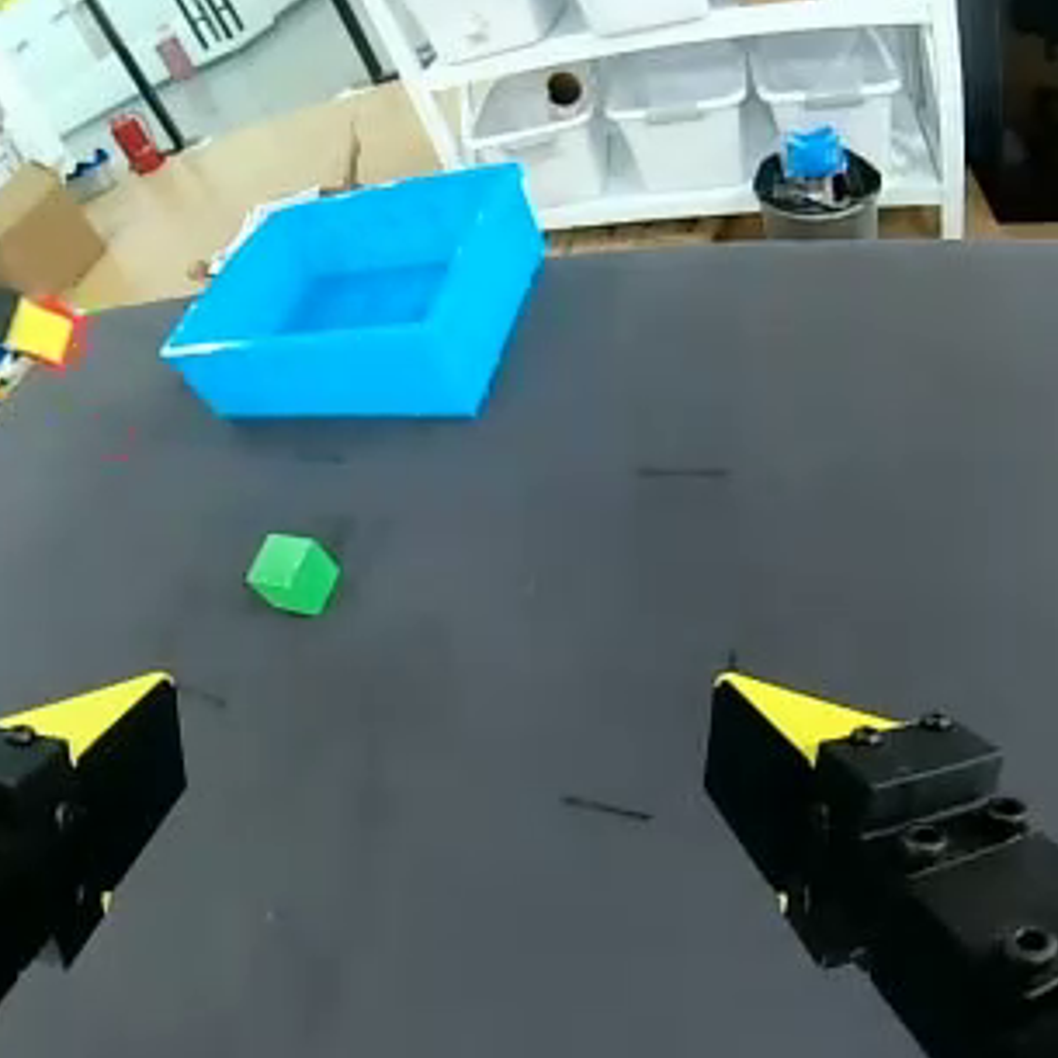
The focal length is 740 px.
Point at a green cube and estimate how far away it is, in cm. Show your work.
Position in the image: (300, 570)
Edges: (248, 575), (338, 575)
Apparent span = 338 - 248 = 90 px
Real span ~ 4.6 cm
Distance from the camera = focal length * real span / apparent span = 740 * 4.6 / 90 = 37.8 cm
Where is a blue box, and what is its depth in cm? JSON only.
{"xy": [348, 365], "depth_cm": 41.6}
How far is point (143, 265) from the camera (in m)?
2.833
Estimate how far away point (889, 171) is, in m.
1.301
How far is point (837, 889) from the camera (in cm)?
6.4
